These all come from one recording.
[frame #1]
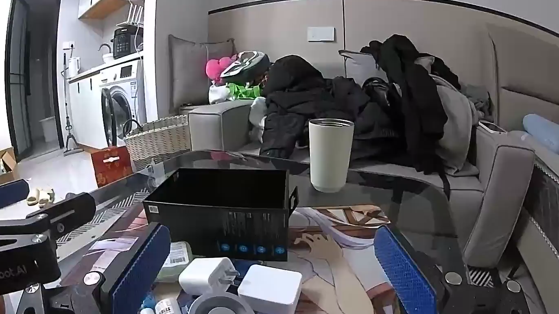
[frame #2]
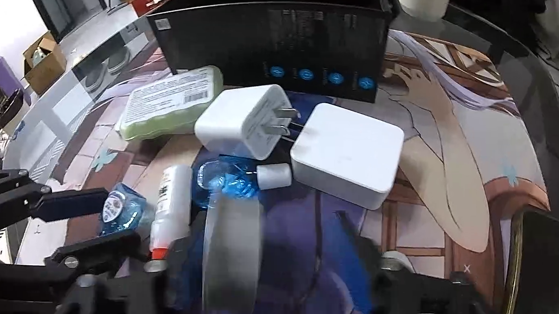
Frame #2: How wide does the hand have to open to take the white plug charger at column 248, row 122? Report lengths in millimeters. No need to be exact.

53 millimeters

